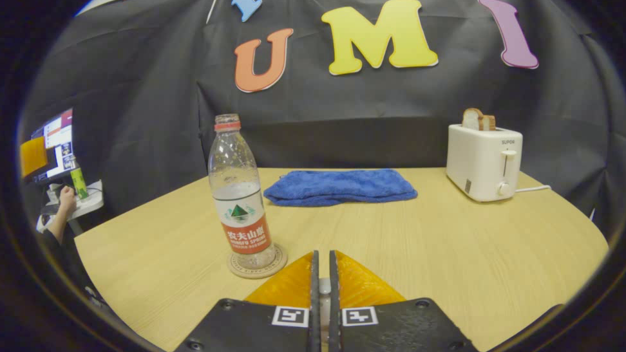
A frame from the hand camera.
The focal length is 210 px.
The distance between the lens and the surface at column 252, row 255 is 24.4 centimetres.
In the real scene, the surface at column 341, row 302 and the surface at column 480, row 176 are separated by 41.0 centimetres, point to point.
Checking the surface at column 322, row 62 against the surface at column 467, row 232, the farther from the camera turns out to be the surface at column 322, row 62.
